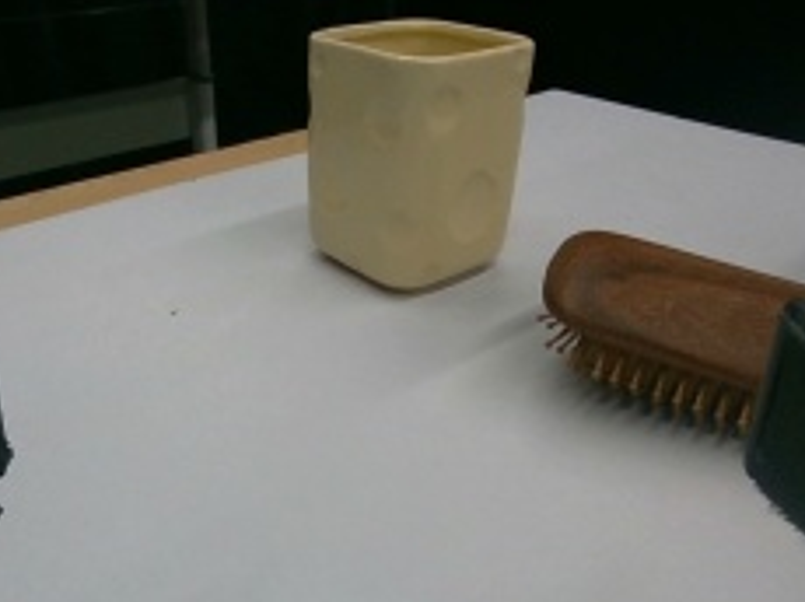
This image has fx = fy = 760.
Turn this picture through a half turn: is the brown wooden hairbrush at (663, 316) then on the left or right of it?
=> left
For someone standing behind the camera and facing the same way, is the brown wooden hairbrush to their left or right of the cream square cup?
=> right
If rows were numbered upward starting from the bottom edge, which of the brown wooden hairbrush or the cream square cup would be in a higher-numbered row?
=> the cream square cup
